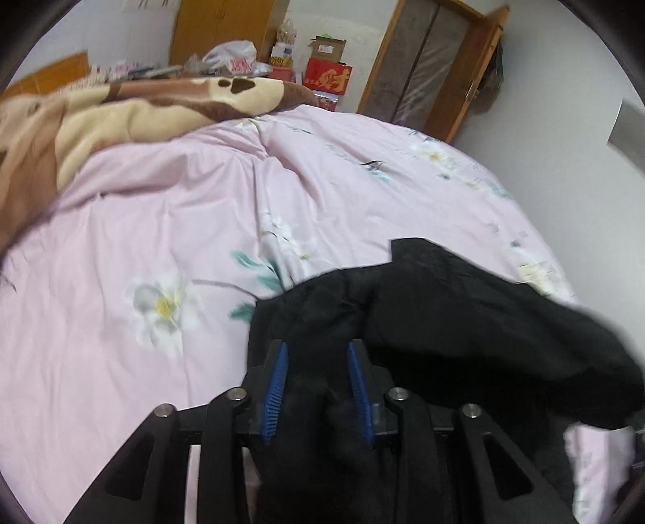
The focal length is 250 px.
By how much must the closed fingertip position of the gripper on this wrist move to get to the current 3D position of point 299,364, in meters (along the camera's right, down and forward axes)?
(-0.013, 0.021, 0.030)

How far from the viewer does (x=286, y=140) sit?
43.5 cm

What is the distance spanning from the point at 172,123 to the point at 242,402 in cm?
59.0

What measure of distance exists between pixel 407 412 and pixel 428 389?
0.121m

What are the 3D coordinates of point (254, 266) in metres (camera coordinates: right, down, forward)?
(-0.070, -0.016, 0.260)

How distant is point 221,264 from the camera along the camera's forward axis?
244 millimetres

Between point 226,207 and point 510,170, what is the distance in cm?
190.5

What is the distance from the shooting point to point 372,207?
38.6cm

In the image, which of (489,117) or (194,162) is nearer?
(194,162)

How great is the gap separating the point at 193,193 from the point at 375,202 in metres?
0.293

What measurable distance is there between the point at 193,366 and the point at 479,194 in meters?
0.783

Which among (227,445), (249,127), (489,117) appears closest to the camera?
(227,445)

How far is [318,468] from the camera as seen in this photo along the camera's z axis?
0.112m

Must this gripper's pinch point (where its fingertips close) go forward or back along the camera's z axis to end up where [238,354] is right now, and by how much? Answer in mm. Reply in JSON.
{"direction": "forward", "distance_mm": 76}

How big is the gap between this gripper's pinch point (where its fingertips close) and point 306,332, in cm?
4.2

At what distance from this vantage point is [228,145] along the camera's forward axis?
447 millimetres

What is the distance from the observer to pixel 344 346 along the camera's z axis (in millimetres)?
167

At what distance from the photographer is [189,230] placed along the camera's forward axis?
28.6 cm

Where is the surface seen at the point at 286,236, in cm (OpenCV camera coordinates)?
(-4.2, -5.7, 30.9)

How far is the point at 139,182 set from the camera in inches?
11.91

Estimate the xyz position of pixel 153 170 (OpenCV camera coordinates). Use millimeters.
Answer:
(-268, -179, 306)

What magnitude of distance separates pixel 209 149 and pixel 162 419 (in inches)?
16.11

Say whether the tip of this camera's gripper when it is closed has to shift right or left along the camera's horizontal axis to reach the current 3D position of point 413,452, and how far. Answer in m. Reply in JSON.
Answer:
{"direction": "right", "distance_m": 0.025}

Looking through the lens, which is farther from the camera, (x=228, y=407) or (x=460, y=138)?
(x=460, y=138)

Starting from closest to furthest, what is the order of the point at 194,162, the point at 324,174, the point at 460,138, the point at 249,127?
the point at 194,162 < the point at 324,174 < the point at 249,127 < the point at 460,138

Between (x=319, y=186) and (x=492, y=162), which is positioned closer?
(x=319, y=186)

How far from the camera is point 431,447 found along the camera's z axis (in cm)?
5.1
